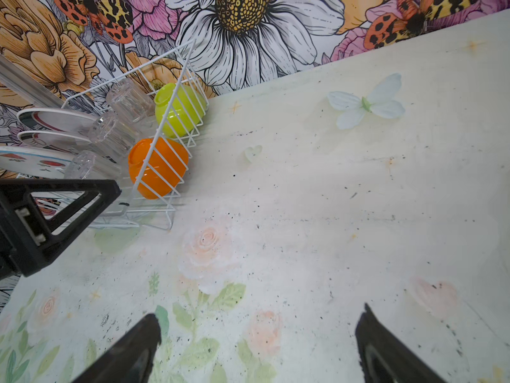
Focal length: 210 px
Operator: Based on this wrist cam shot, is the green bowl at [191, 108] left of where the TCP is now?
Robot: yes
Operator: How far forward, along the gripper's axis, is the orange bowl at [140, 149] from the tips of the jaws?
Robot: 31.9 centimeters
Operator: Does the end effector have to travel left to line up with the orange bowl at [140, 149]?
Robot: yes
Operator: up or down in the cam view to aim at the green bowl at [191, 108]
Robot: up
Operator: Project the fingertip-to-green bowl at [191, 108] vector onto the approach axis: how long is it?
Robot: 39.4 centimeters
